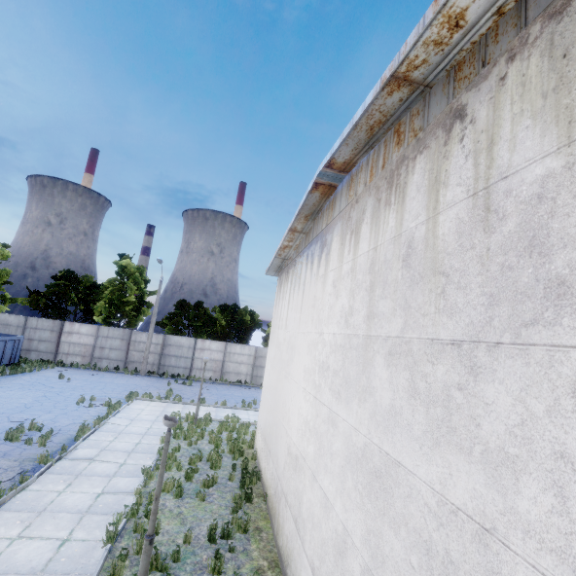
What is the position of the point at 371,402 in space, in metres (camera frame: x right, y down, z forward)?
(1.13, 1.55, 4.25)

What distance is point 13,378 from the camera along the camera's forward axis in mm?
20079

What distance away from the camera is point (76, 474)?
971cm

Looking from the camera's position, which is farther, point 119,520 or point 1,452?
point 1,452

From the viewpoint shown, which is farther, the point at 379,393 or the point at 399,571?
the point at 379,393

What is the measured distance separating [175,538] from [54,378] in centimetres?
1966

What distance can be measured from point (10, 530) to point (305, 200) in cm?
1036

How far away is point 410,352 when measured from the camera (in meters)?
3.56

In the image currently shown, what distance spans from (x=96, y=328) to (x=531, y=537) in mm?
32363

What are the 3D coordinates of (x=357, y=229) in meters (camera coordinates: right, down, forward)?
(1.29, -1.09, 5.78)

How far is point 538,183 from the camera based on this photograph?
2.33m

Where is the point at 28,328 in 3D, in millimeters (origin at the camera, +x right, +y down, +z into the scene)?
(-22663, 3520, 26986)

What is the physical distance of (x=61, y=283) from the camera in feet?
103

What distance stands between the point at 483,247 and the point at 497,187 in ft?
1.73

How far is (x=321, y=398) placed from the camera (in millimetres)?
6211

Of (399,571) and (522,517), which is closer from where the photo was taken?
(522,517)

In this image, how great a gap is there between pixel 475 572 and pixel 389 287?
287cm

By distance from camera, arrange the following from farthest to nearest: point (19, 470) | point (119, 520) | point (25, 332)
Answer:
point (25, 332)
point (19, 470)
point (119, 520)

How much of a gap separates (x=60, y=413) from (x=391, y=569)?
17.2 m

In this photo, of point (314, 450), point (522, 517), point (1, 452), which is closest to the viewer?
point (522, 517)

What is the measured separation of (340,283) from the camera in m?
6.24

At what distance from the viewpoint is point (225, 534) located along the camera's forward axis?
25.2 ft

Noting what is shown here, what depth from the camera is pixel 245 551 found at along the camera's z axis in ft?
24.3
